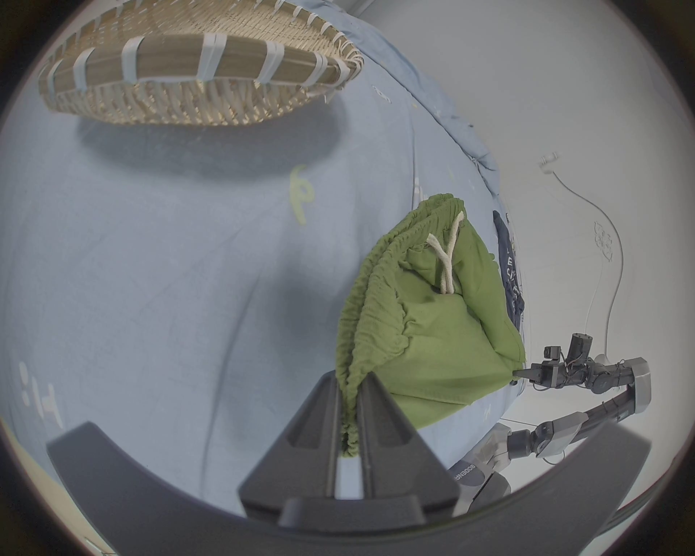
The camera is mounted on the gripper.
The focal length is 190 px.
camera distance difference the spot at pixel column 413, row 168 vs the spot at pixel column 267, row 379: 15.8cm
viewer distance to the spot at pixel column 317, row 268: 12.9cm
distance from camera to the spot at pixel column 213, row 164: 9.4cm
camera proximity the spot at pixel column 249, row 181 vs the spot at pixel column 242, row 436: The spot at pixel column 242, row 436
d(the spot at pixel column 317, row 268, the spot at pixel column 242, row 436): 11.5cm
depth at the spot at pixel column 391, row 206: 19.4cm
